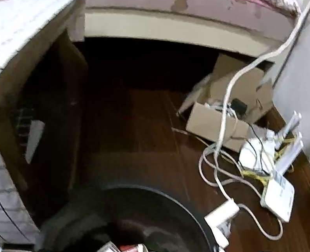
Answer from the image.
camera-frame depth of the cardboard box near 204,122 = 76 cm
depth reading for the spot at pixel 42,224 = 28 cm
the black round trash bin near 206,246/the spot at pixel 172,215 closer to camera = The black round trash bin near 206,246
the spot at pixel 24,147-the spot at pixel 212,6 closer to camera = The spot at pixel 24,147
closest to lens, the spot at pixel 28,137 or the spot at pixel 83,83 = The spot at pixel 28,137
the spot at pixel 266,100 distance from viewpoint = 71 cm
